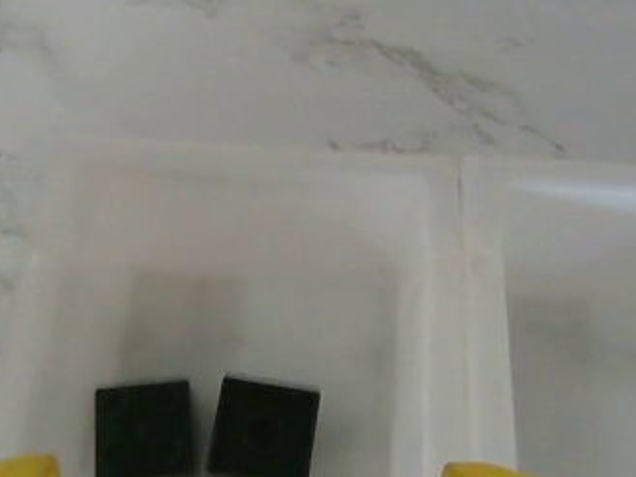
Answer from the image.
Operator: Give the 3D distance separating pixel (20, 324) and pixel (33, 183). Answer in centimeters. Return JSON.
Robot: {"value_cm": 12.1}
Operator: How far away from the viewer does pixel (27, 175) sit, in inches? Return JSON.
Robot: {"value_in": 12.0}
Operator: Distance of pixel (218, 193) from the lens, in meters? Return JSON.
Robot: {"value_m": 0.233}
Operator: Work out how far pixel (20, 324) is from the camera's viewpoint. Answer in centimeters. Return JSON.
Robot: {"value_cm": 19.8}
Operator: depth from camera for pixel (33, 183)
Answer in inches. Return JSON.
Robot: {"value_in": 12.0}
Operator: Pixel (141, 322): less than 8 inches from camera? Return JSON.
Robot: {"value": false}
